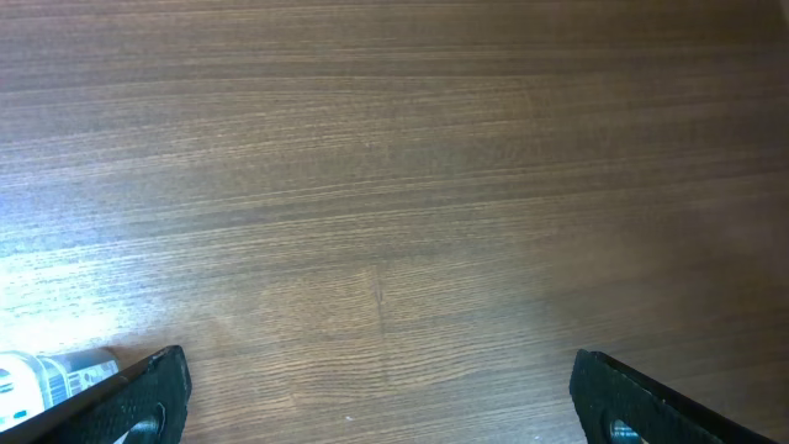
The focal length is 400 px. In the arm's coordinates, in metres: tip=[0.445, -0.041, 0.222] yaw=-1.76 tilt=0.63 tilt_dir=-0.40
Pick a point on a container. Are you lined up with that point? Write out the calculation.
Container: pixel (42, 380)
Where the gripper would land, going straight down: (348, 317)
Offset right in the image ≈ -0.178 m
Offset up in the image ≈ -0.033 m
Image right, in the arm's axes = (cos(yaw), sin(yaw)) = (cos(-1.76), sin(-1.76)) = (-0.188, -0.982)
Image up, in the arm's axes = (-sin(yaw), cos(yaw)) = (0.982, -0.188)
Move = offset right × image right + offset up × image up = -0.178 × (-0.188, -0.982) + (-0.033) × (0.982, -0.188) = (0.001, 0.181) m
Target = tip + move = (0.445, -0.041) + (0.001, 0.181) = (0.446, 0.140) m
Length of the move = √(0.001² + 0.181²) = 0.181 m
Lined up (within 0.02 m)? 0.181 ≥ 0.02, so no
